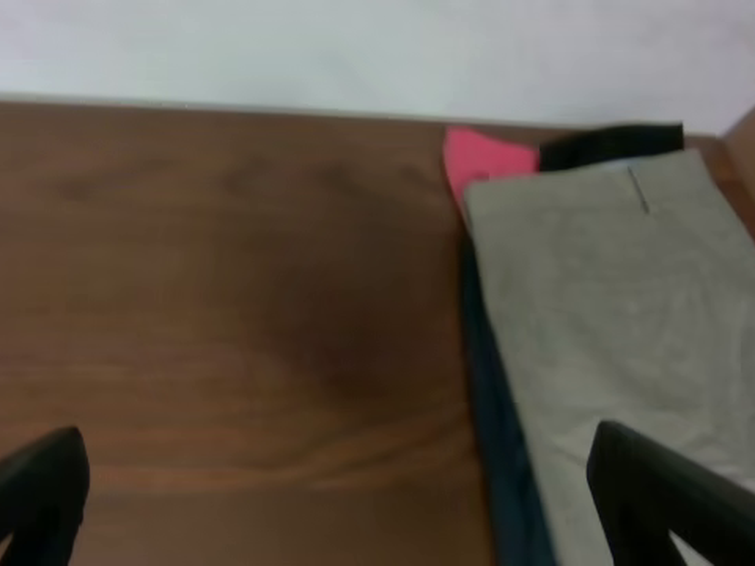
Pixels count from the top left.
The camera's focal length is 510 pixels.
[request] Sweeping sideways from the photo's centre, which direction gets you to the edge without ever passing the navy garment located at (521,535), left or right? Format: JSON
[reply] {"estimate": "left"}
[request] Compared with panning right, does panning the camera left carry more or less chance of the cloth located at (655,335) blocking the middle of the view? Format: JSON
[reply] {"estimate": "less"}
